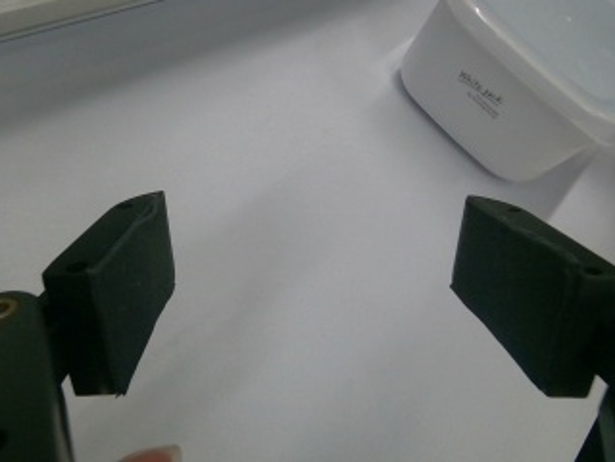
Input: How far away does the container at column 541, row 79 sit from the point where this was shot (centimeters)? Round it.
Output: Estimated at 20 centimetres.
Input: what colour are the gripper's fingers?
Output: they're a very dark, almost black green.
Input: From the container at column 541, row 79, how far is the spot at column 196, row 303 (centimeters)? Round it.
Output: Just about 19 centimetres.
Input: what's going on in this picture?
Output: an open two-fingered gripper is over a plain white surface, with a white lidded container partly in view at the top right.
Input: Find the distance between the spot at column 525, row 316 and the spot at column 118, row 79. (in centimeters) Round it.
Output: Around 19 centimetres.
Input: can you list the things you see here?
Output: there's a white container with a lid, two dark gripper fingers, a white surface, a pale edge at the top left and a bit of something pinkish-brown at the bottom.
